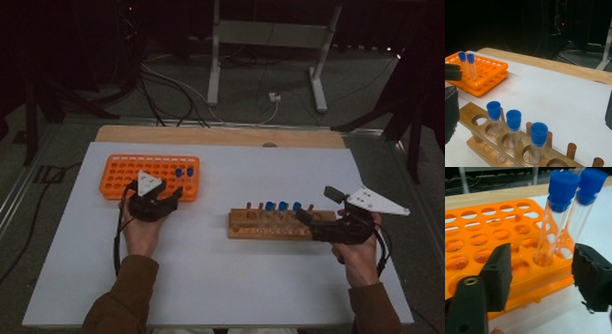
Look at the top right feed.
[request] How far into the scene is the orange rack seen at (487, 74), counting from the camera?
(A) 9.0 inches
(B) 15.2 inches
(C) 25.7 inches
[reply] B
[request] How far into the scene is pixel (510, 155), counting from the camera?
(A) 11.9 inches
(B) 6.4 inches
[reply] B
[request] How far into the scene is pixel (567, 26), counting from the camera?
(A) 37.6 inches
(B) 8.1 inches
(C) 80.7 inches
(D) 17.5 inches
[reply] C
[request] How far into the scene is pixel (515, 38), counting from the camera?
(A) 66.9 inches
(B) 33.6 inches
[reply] A
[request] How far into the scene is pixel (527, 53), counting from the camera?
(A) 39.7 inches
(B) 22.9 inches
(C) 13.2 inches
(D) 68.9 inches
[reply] D
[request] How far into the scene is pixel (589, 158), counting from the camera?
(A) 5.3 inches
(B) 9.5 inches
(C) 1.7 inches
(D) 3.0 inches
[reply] B
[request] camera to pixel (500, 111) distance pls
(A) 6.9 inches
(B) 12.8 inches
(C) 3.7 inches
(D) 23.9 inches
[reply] A
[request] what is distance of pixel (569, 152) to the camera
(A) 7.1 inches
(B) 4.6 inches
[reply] A
